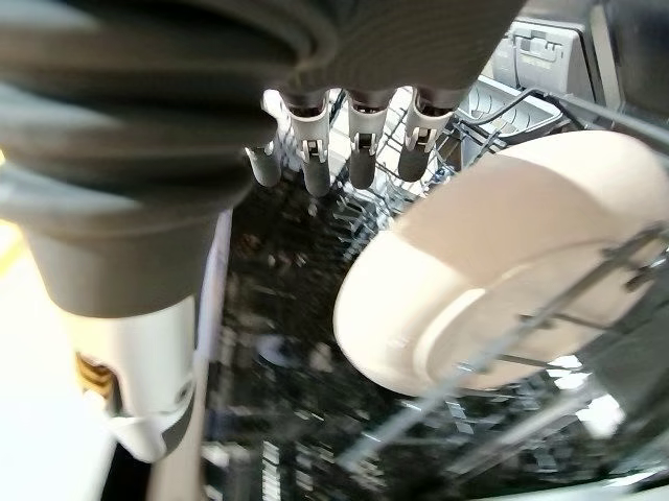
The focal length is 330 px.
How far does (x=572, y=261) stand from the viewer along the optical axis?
144 mm

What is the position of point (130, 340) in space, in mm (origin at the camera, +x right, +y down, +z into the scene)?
(-40, 16, 71)

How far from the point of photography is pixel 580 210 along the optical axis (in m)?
0.133

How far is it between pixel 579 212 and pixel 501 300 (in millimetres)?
46

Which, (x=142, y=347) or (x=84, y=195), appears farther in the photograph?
(x=142, y=347)

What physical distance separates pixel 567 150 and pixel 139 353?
16.8 cm

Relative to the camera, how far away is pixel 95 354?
0.238 ft

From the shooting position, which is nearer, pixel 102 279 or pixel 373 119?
pixel 102 279

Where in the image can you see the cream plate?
(502, 261)

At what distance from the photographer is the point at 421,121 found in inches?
4.43

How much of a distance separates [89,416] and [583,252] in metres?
0.241

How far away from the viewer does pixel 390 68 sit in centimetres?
7.0

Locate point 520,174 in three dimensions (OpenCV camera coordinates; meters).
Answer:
(0.082, -0.038, 0.136)

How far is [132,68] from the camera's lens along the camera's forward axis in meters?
0.041

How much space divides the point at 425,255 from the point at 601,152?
0.081 meters

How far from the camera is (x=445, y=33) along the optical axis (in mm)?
64

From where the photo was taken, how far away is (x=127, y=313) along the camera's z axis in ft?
0.225

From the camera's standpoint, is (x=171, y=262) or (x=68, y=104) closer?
(x=68, y=104)
